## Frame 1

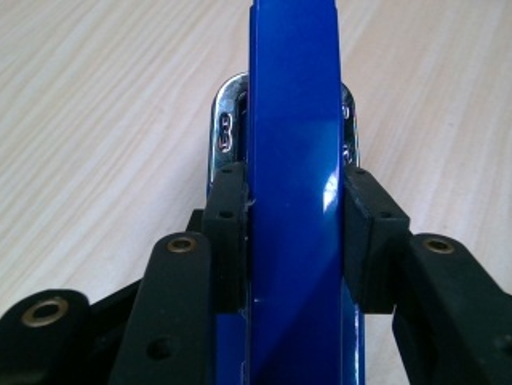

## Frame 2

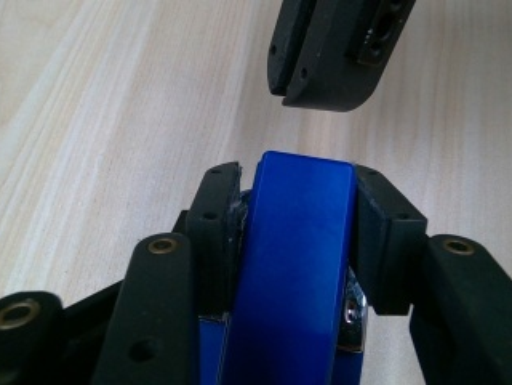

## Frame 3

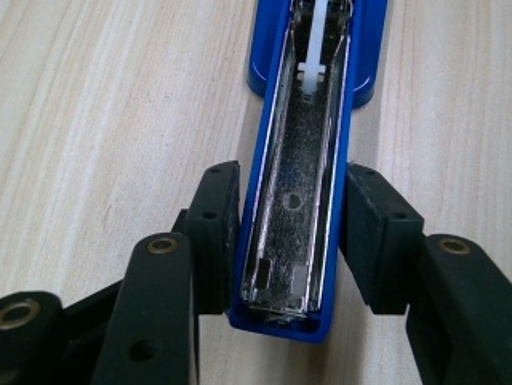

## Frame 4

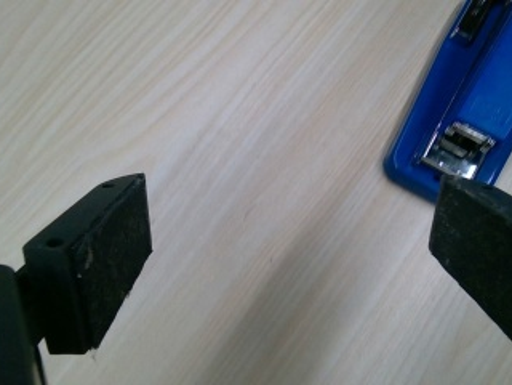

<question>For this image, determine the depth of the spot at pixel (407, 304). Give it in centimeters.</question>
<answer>It's 15.9 cm away.</answer>
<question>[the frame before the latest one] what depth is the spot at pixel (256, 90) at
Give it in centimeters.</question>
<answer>It's roughly 14.0 cm from the lens.</answer>
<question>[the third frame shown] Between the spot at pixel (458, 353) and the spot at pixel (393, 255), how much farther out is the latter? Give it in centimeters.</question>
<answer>About 2.0 cm further away.</answer>
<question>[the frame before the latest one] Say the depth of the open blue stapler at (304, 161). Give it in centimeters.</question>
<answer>Looks like 9.2 cm.</answer>
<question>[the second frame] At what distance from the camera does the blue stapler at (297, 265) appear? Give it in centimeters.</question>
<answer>6.9 cm or so.</answer>
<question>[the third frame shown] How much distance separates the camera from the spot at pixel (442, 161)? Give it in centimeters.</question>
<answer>Maybe 12.8 cm.</answer>
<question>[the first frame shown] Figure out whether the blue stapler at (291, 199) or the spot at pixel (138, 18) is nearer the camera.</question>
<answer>The blue stapler at (291, 199), I think.</answer>
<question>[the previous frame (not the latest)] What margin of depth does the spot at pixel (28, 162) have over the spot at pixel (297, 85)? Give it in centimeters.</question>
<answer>The spot at pixel (28, 162) sits 4.2 cm further back.</answer>
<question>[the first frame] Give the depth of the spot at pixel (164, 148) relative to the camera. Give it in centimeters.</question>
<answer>Roughly 20.4 cm.</answer>
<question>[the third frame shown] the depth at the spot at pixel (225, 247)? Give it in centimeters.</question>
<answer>It's 7.7 cm away.</answer>
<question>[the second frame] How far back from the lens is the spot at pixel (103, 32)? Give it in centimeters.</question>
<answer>About 17.6 cm.</answer>
